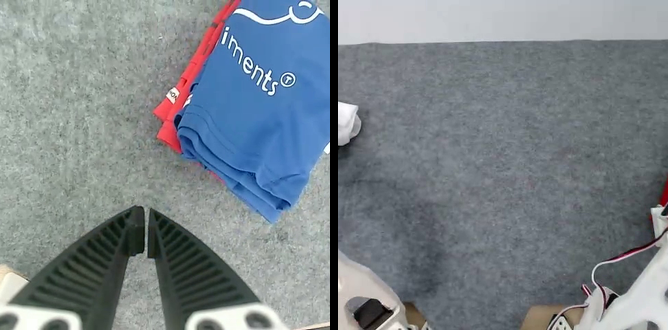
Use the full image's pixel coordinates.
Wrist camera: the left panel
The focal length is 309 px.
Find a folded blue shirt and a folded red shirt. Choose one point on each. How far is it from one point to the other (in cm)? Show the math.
Folded blue shirt: at (269, 96), depth: about 26.5 cm
Folded red shirt: at (179, 103), depth: about 24.8 cm
Difference across the image: about 7.8 cm
Depth difference = 26.5 - 24.8 = 1.7 cm
Total distance = sqrt(difference across the image^2 + depth difference^2) = sqrt(7.8^2 + 1.7^2) = 8.0 cm
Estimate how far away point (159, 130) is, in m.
0.255
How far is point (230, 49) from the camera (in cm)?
24.4
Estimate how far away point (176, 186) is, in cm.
28.5
